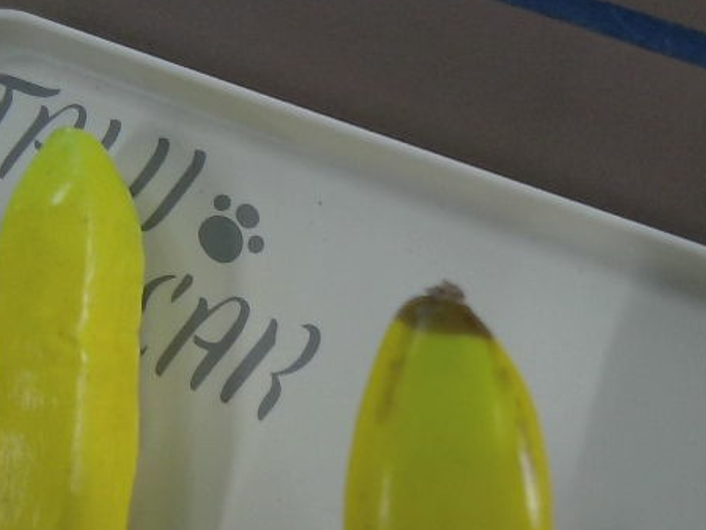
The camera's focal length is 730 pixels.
Input: How far from the camera would you say the held banana at pixel (448,469) is?
(A) 6.2 centimetres
(B) 3.3 centimetres
(C) 11.8 centimetres
(D) 22.3 centimetres
Output: (C) 11.8 centimetres
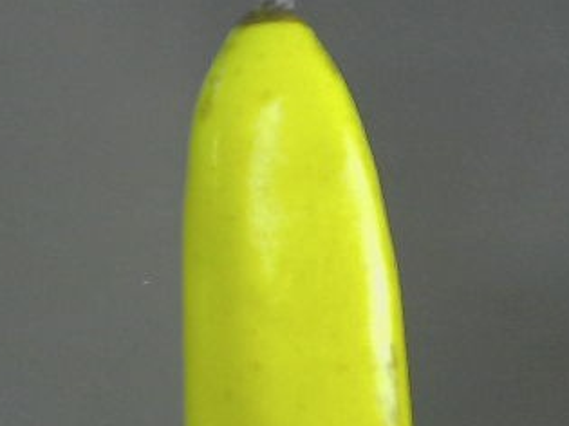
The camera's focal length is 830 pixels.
Input: How far from the camera would you say the banana at pixel (297,356) is?
(A) 13.1 centimetres
(B) 22.8 centimetres
Output: (A) 13.1 centimetres
